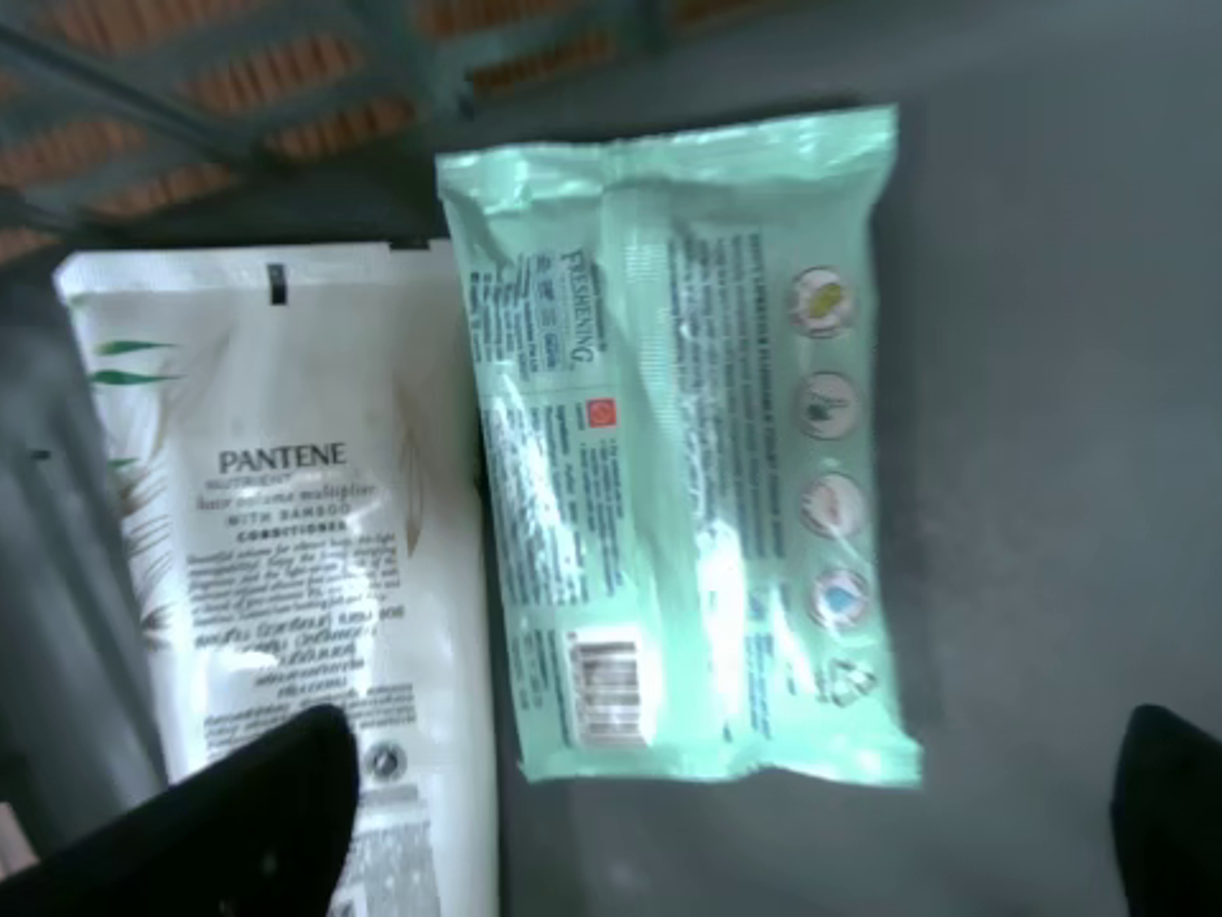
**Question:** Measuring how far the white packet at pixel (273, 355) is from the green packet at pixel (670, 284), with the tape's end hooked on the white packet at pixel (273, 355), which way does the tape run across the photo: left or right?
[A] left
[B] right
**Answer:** B

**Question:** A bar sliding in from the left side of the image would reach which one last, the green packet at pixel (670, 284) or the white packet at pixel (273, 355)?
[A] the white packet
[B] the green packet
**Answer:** B

